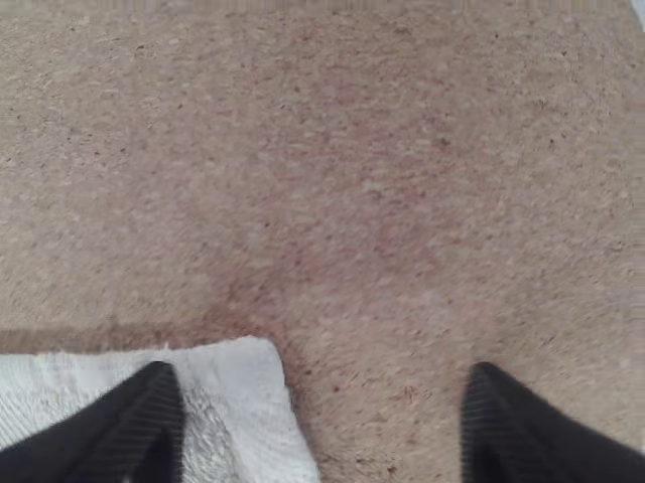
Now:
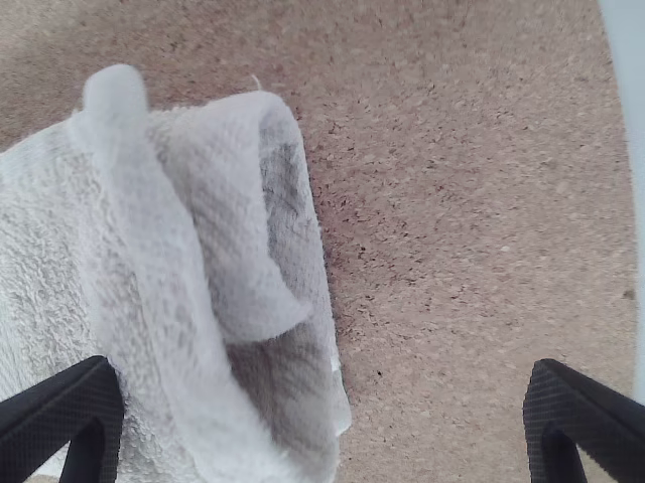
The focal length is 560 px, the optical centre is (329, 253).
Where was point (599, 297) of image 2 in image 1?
out of view
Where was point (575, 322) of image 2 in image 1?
out of view
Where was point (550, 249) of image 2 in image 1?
out of view
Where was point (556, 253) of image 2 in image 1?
out of view
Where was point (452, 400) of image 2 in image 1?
out of view
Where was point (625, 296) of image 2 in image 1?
out of view
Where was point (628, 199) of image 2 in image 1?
out of view
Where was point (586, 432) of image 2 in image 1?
on the gripper
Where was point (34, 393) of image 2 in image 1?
on the gripper
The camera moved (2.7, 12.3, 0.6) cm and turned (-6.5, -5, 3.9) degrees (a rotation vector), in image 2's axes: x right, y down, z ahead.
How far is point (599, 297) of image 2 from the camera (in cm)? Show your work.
In image 1: out of view, so can't triangulate
Depth by eye ≈ 12.0 cm
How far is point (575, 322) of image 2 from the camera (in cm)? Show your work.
In image 1: out of view, so can't triangulate
Depth by eye ≈ 12.2 cm
